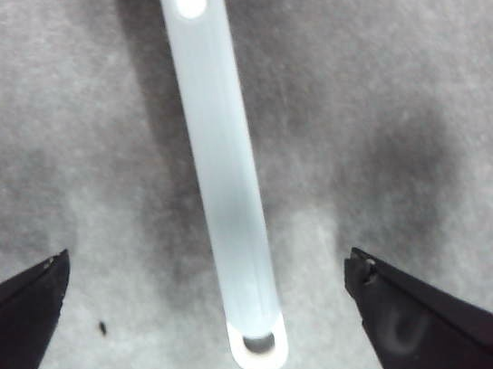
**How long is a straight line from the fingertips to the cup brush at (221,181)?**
28 millimetres.

